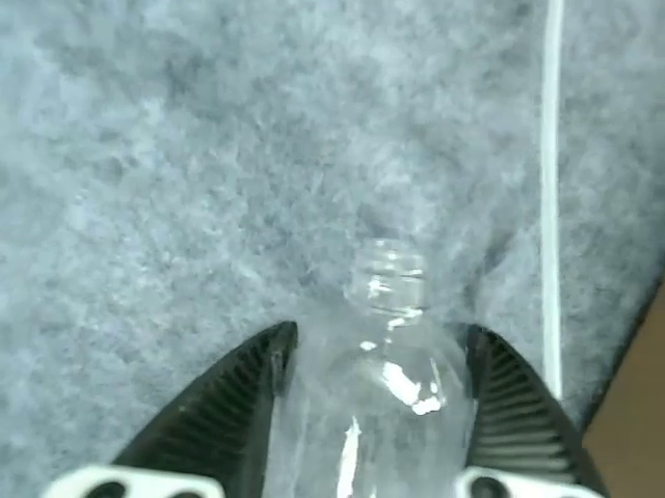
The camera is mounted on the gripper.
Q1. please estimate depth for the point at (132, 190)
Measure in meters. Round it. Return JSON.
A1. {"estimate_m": 0.11}

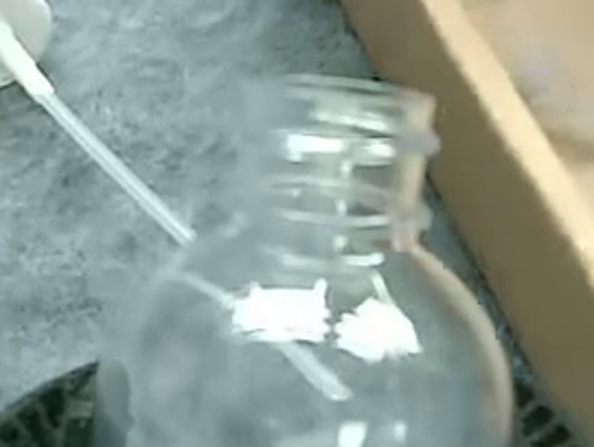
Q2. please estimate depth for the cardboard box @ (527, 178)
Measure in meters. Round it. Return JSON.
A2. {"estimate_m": 0.13}

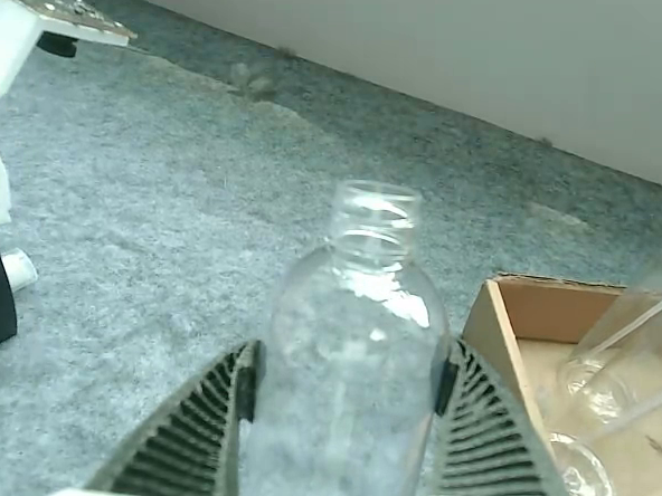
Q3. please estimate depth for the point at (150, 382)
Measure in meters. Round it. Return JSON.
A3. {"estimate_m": 0.22}

